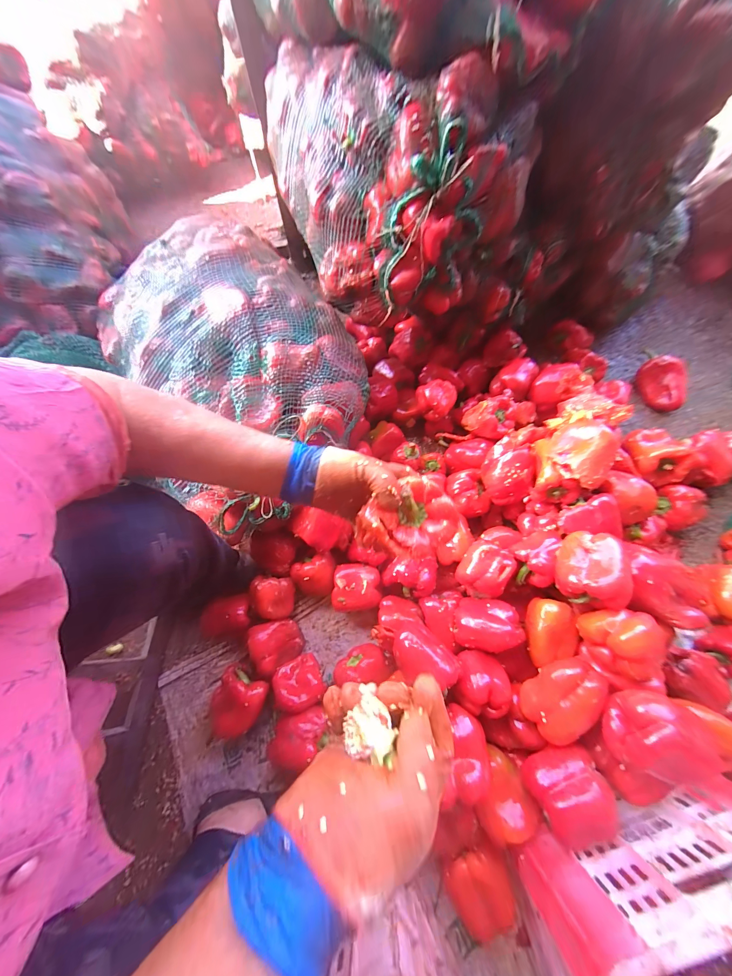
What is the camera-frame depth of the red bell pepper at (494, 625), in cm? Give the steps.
Edge pixels: (453, 631), (524, 631)
True size across the view ≈ 12.4 cm
Size in the image = 524 − 453 = 71 px
Focal length ≈ 320 px
Distance from the camera = focal length × true size ÷ size in the image = 320 × 12.4 ÷ 71 = 55.9 cm
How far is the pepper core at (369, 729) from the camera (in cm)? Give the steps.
Edge pixels: (373, 683), (373, 764)
True size across the view ≈ 5.9 cm
Size in the image = 764 − 683 = 81 px
Distance from the camera = focal length × true size ÷ size in the image = 320 × 5.9 ÷ 81 = 23.3 cm
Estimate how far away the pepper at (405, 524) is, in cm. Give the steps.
Edge pixels: (354, 526), (468, 526)
True size across the view ≈ 12.8 cm
Size in the image = 468 − 354 = 114 px
Distance from the camera = focal length × true size ÷ size in the image = 320 × 12.8 ÷ 114 = 35.9 cm
